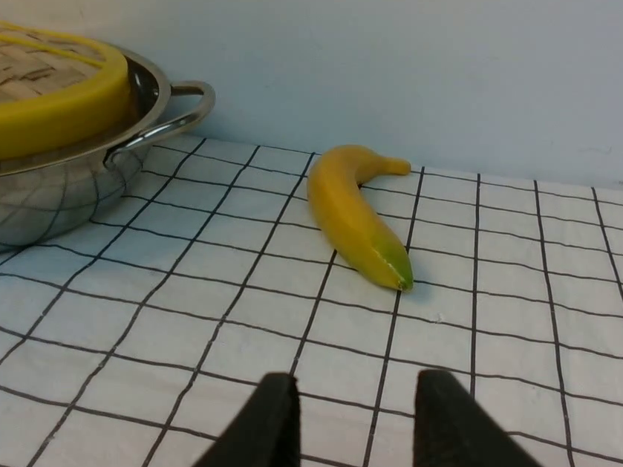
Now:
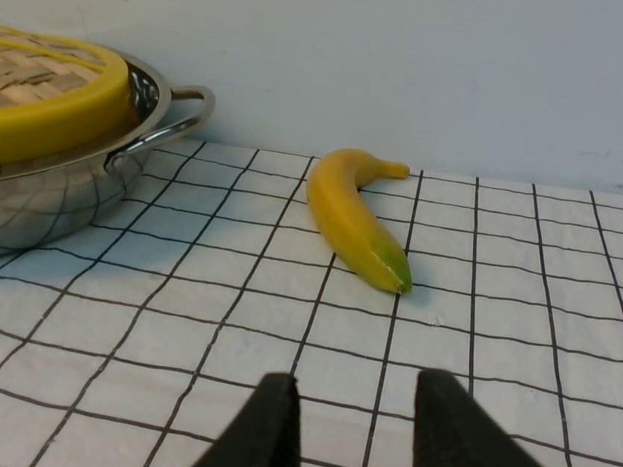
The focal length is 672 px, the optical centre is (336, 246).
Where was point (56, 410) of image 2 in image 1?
[55, 407]
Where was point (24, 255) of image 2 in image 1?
[24, 252]
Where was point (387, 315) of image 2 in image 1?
[389, 312]
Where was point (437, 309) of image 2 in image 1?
[439, 306]
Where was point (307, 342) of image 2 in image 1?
[308, 339]
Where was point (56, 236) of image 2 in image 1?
[55, 233]
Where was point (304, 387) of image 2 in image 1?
[304, 384]
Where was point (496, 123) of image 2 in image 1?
[498, 119]
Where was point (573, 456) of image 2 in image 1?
[575, 454]
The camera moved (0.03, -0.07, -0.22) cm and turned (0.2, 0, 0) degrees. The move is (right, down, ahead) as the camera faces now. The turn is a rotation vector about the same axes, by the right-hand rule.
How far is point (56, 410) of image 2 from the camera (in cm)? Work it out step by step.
Same point in image 1: (55, 407)
Lens distortion: small
With the camera's turn undone = (55, 407) rotated by (-0.2, 0, 0) degrees = (55, 409)
Shift in x = 55 - 56 = -1 px, too small to triangulate
Depth ≈ 33.8 cm
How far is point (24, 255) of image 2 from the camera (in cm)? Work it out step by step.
Same point in image 1: (24, 252)
Lens distortion: small
With the camera's turn undone = (24, 252) rotated by (-0.2, 0, 0) degrees = (24, 254)
Shift in y = 254 - 255 = -1 px, too small to triangulate
Depth ≈ 45.1 cm
